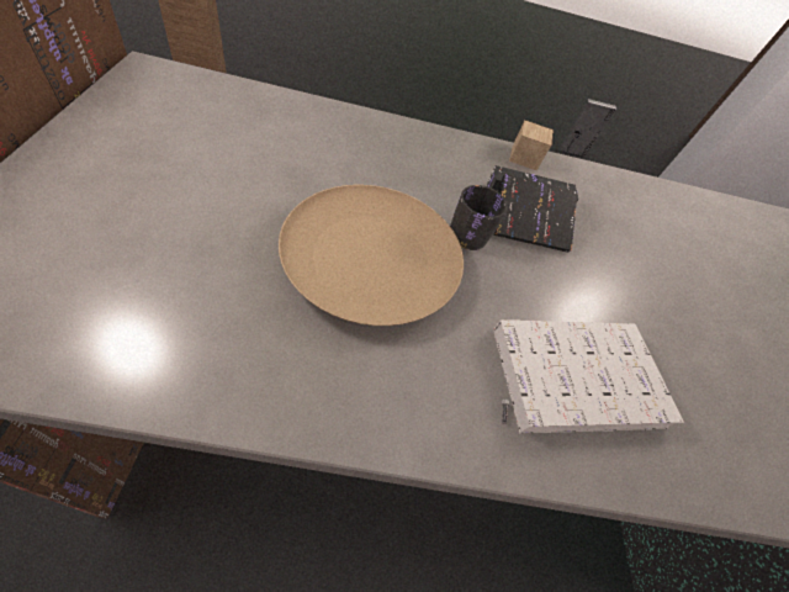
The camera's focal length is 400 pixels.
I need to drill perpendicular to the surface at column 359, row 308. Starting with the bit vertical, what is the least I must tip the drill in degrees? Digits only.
21
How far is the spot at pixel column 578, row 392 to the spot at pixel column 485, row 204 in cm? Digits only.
28.7
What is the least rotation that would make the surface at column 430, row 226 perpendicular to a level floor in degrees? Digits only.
61
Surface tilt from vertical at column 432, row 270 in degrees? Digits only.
72
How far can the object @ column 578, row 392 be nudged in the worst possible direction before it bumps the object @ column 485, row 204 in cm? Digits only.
13.0
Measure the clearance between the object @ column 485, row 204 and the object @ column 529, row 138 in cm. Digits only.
19.8
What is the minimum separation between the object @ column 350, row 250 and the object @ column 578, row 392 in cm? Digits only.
6.4
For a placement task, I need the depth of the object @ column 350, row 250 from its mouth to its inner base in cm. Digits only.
2.4
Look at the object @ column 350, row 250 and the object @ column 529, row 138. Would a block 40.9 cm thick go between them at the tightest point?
no
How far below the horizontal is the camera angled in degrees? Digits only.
53
